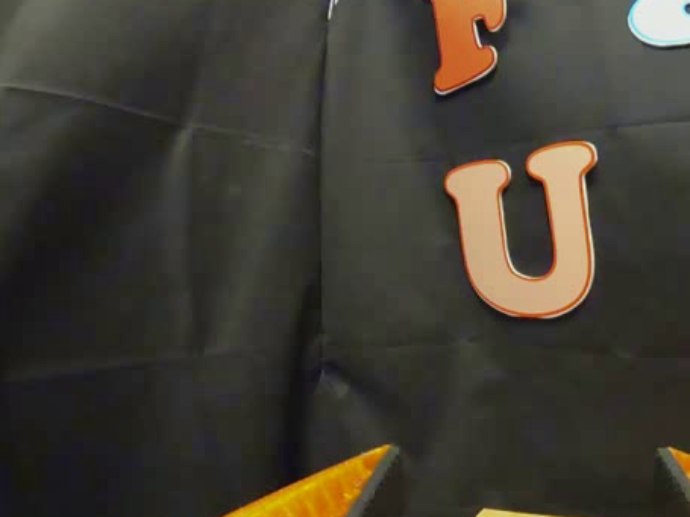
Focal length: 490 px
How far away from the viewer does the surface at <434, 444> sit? 905 millimetres
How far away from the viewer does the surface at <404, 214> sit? 965 millimetres
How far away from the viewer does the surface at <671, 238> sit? 609 millimetres
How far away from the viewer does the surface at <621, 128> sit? 668 millimetres
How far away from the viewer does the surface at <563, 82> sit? 744 millimetres
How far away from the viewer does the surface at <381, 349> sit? 987 millimetres
